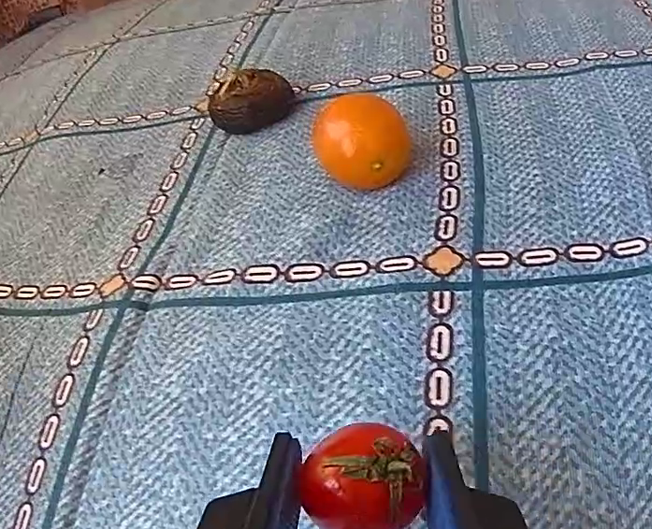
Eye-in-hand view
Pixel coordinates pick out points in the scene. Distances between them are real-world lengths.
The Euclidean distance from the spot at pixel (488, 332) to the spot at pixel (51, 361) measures 15.5 centimetres.
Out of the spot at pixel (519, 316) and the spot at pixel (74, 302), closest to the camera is the spot at pixel (519, 316).
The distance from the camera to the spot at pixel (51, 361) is 19.6 centimetres.
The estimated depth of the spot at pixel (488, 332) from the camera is 16.4 centimetres.
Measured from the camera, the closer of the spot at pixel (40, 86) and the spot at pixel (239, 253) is the spot at pixel (239, 253).
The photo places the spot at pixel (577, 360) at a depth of 15.0 centimetres.
